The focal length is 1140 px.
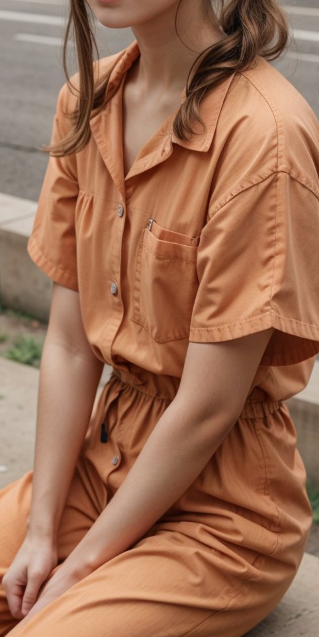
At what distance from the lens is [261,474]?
6.60 ft

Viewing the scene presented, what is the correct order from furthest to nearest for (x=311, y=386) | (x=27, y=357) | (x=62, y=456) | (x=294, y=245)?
1. (x=27, y=357)
2. (x=311, y=386)
3. (x=62, y=456)
4. (x=294, y=245)

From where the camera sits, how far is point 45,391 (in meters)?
2.25

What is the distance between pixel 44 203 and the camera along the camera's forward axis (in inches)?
90.2

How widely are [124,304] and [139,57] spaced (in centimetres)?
49

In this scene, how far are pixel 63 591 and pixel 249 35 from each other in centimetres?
101

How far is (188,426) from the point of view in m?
1.90

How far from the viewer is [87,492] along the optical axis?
222 centimetres

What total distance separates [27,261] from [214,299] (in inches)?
88.5

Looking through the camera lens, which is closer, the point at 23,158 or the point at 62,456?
the point at 62,456

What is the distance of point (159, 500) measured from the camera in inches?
76.7

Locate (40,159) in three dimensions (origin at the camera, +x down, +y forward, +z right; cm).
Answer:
(-95, 676, -71)

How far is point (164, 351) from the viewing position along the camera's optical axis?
6.53 ft

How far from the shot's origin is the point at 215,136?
188 centimetres

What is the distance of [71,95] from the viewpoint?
88.9 inches

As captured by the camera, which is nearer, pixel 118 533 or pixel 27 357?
pixel 118 533

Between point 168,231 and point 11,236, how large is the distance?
214 cm

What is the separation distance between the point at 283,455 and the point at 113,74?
0.79 meters

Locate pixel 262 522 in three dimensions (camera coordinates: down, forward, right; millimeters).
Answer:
(355, 2013, 179)

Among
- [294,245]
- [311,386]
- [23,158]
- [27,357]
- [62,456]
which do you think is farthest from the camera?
[23,158]

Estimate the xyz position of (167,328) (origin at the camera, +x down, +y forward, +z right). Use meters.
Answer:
(0.02, 1.98, 0.01)

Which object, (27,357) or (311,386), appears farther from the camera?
(27,357)

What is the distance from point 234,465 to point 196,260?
37 centimetres
